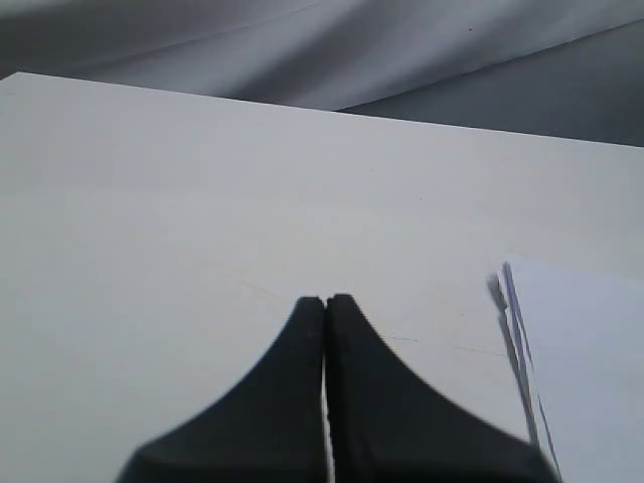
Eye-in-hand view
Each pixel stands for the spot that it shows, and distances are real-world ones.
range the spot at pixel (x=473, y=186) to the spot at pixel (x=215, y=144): 298 millimeters.
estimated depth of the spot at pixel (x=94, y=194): 476 millimeters.
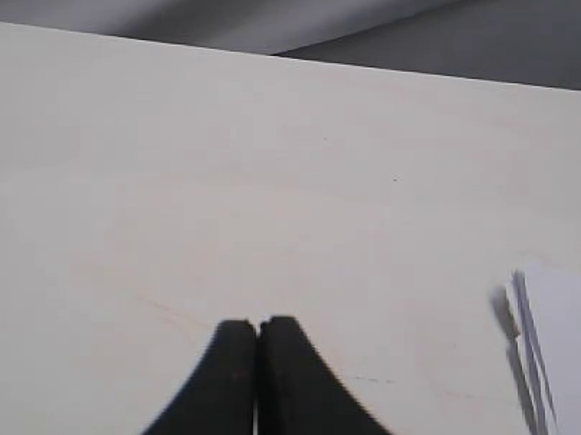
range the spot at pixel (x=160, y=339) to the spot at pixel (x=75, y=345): 43 millimeters.
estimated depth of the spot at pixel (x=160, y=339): 370 millimeters.
